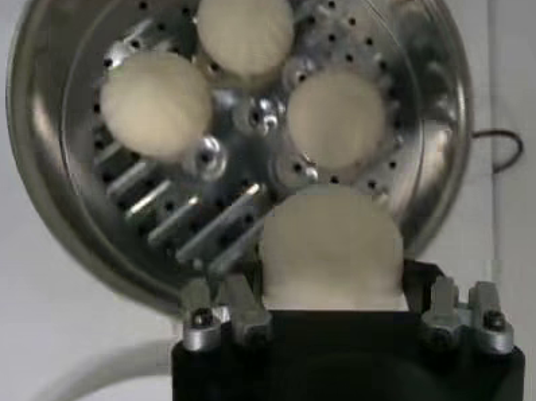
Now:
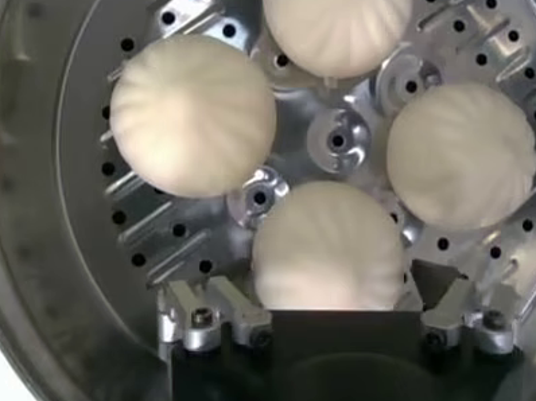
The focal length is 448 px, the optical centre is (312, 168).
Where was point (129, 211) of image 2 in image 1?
[113, 172]
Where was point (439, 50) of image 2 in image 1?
[320, 54]
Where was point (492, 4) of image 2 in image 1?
[352, 22]
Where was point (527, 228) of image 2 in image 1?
[394, 167]
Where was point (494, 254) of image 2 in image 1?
[371, 184]
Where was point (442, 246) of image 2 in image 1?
[335, 181]
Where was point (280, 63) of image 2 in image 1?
[213, 69]
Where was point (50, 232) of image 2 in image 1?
[63, 181]
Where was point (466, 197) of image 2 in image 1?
[339, 139]
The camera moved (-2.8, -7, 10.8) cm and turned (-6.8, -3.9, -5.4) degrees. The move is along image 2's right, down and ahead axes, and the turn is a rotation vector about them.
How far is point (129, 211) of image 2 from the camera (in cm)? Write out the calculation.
Match in image 1: (113, 172)
Lens distortion: small
With the camera's turn undone = (113, 172) rotated by (6.8, 3.9, 5.4) degrees = (150, 102)
Shift in y = 102 - 211 = -109 px
Pixels from centre = 102 - 168 = -66 px
Depth = (focal length × move down - pixels from centre × move ahead) / shift = (448 × (-7) - (-66) × 10.8) / (-109) = (-3136 - (-712.8)) / (-109) = -2423.2 / (-109) = 22.2 cm
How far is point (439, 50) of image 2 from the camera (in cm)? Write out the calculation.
Match in image 1: (320, 54)
Lens distortion: small
With the camera's turn undone = (320, 54) rotated by (6.8, 3.9, 5.4) degrees = (365, -2)
Shift in x = 365 - 439 = -74 px
Pixels from centre = 365 - 312 = 53 px
Depth = (focal length × move right - pixels from centre × move ahead) / shift = (448 × (-2.8) - 53 × 10.8) / (-74) = (-1254.4 - 572.4) / (-74) = -1826.8 / (-74) = 24.7 cm
